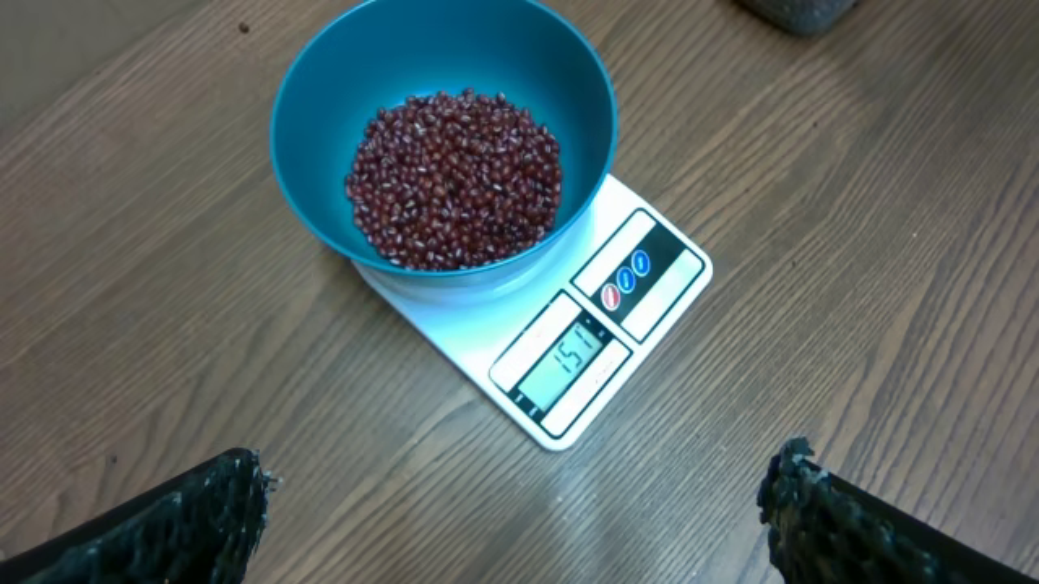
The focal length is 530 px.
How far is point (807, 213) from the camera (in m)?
0.350
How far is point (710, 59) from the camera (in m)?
0.392
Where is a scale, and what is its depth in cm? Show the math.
Pixel: (549, 331)
Endpoints: (455, 364), (619, 183)
Apparent size = √((619 - 455)² + (364 - 183)²) = 244 px
Actual size ≈ 15.1 cm
Distance from the camera = focal length × actual size / apparent size = 530 × 15.1 / 244 = 32.8 cm
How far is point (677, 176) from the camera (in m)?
0.359
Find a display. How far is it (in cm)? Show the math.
Pixel: (569, 357)
Endpoints: (530, 400), (590, 332)
Apparent size = √((590 - 530)² + (400 - 332)²) = 91 px
Actual size ≈ 5.2 cm
Distance from the camera = focal length × actual size / apparent size = 530 × 5.2 / 91 = 30.3 cm
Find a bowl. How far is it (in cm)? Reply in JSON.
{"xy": [406, 47], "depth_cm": 29.9}
